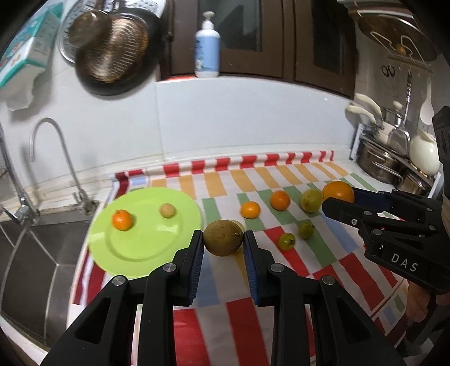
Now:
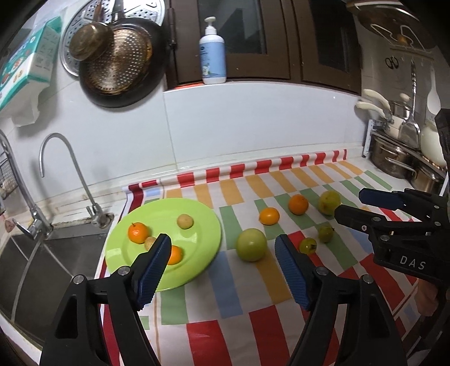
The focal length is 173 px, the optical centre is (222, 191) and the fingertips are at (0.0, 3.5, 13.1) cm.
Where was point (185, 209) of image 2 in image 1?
[168, 199]
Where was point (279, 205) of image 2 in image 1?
[261, 200]
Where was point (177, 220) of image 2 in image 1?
[160, 208]
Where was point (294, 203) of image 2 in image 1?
[276, 199]
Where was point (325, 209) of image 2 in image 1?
[307, 207]
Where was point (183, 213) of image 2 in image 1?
[166, 202]
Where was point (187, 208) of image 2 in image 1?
[170, 198]
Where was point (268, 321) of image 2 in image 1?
[244, 313]
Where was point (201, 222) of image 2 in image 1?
[183, 212]
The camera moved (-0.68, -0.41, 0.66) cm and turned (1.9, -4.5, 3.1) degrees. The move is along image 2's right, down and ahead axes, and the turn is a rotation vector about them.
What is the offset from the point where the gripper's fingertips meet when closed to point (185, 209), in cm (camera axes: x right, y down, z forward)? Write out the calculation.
Match in image 1: (168, 199)
Lens distortion: small
With the camera's turn undone = (168, 199) rotated by (-1.9, 4.5, -3.1) degrees = (183, 207)
Parallax in x = 183 - 185 = -2 px, too small to triangulate
Depth ≈ 34.9 cm
Right of the camera ≈ -7.8 cm
Down from the camera ≈ 3.7 cm
From the fingertips = (right, down, depth) - fingertips = (-7.8, 3.7, 34.9) - (0.0, 3.5, 13.1) = (-7.8, 0.2, 21.8) cm
Between the fingers? no
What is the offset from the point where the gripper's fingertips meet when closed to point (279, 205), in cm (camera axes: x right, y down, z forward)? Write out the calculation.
Match in image 1: (261, 200)
Lens distortion: small
With the camera's turn undone = (261, 200) rotated by (-1.9, 4.5, -3.1) degrees = (276, 203)
Parallax in x = 276 - 279 = -3 px, too small to triangulate
Depth ≈ 35.5 cm
Right of the camera ≈ 12.0 cm
Down from the camera ≈ 3.0 cm
From the fingertips = (right, down, depth) - fingertips = (12.0, 3.0, 35.5) - (0.0, 3.5, 13.1) = (12.0, -0.5, 22.4) cm
Between the fingers? no
